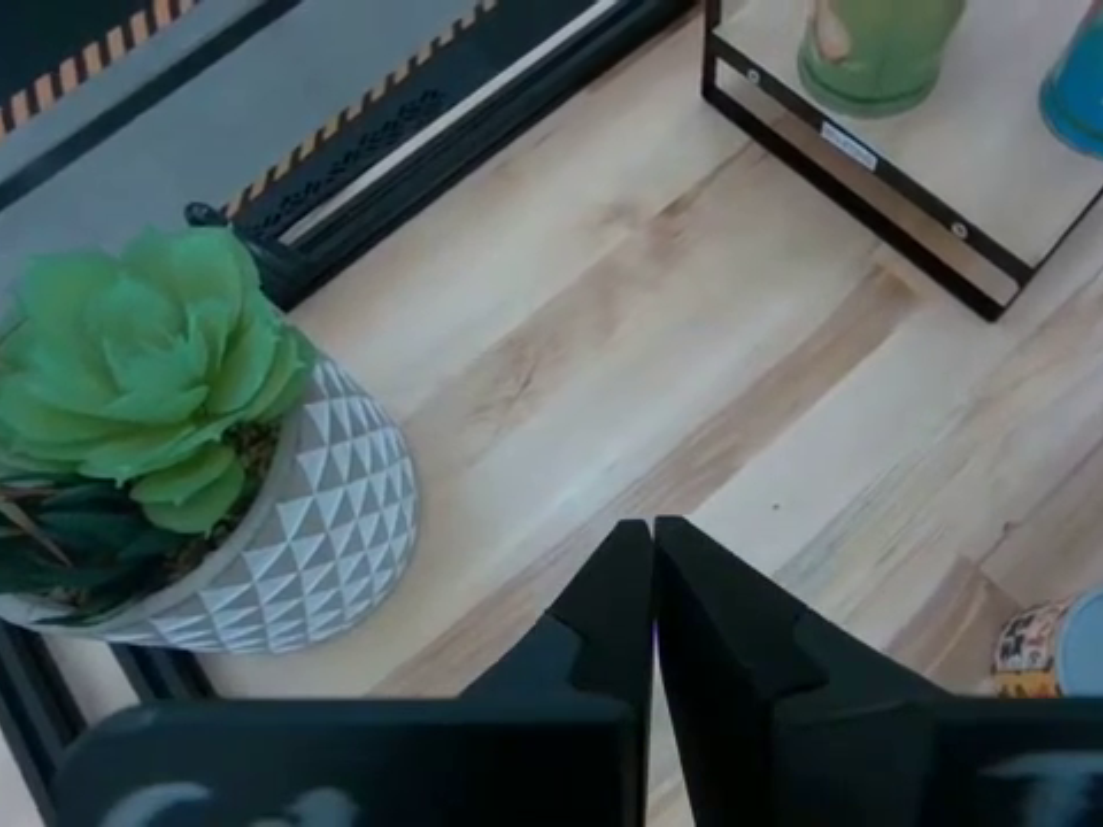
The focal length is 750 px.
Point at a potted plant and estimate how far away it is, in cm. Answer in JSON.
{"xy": [162, 497], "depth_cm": 20.4}
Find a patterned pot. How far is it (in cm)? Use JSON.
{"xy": [309, 563], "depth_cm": 26.4}
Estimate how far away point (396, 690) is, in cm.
33.1
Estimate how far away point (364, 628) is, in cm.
34.2
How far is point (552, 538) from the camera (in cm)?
34.7
